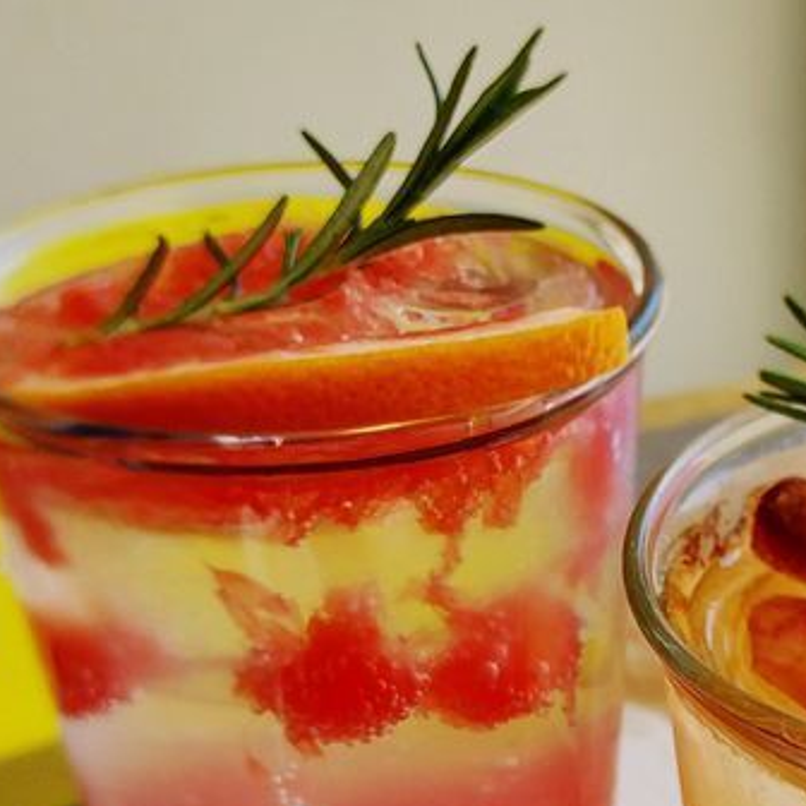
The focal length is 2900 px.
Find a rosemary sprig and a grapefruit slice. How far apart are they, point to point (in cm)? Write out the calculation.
Rosemary sprig: at (353, 207), depth ≈ 37.3 cm
Grapefruit slice: at (320, 344), depth ≈ 35.2 cm
Difference in the image plane ≈ 2.0 cm
Depth difference = 37.3 - 35.2 = 2.1 cm
Total distance = √(difference in the image plane² + depth difference²) = √(2.0² + 2.1²) = 2.9 cm
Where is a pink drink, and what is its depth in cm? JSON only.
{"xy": [337, 687], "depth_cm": 35.3}
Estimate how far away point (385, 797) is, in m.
0.364
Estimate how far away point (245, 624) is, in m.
0.347
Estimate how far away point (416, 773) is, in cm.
36.4
